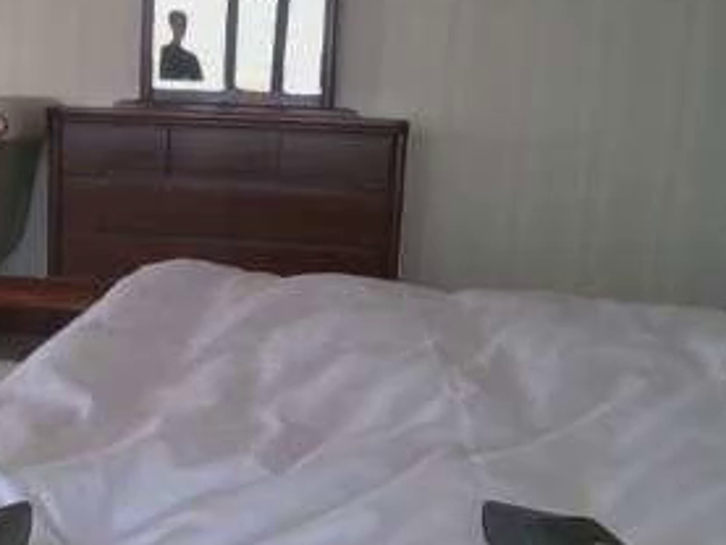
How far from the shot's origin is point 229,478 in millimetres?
855

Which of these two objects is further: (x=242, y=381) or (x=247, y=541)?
(x=242, y=381)

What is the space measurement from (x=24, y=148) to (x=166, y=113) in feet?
1.587

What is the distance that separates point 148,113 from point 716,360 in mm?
2227

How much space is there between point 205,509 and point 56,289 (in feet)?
3.711

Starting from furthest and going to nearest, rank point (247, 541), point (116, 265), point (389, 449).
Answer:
point (116, 265) → point (389, 449) → point (247, 541)

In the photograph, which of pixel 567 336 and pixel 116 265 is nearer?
pixel 567 336

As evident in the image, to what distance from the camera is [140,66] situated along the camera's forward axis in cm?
366.9

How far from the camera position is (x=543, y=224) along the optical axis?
12.658 ft

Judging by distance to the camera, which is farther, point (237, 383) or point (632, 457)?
point (237, 383)

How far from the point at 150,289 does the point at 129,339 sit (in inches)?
11.72

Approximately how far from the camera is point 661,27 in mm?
3764

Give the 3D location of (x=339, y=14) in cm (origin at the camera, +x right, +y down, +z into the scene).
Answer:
(-9.2, -91.1, 368.8)

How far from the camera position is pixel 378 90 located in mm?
3751

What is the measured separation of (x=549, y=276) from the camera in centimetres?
389.1

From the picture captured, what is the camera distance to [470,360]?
1.320 metres

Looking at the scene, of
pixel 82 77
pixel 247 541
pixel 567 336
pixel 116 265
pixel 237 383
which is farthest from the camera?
pixel 82 77

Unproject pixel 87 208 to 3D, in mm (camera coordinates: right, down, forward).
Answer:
(-897, -211, 3284)

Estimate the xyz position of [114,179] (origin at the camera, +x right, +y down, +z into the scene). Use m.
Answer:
(-0.807, -0.303, 3.275)

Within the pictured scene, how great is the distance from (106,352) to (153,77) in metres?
2.641

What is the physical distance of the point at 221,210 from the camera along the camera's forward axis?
3307 millimetres

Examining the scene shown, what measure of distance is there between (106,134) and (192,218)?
388 mm

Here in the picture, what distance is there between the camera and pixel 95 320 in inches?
52.41
